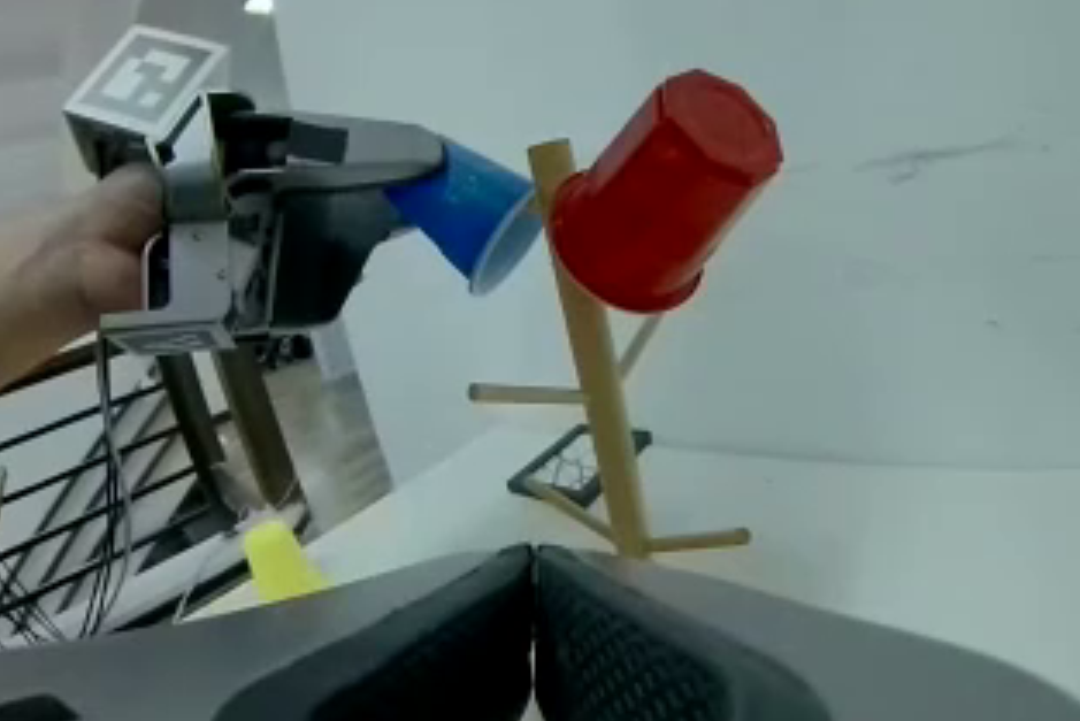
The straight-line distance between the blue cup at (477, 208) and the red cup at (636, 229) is 9.7cm.
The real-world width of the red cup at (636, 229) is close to 5.1cm.
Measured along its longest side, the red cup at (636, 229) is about 9.3cm.
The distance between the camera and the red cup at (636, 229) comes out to 18.3cm.
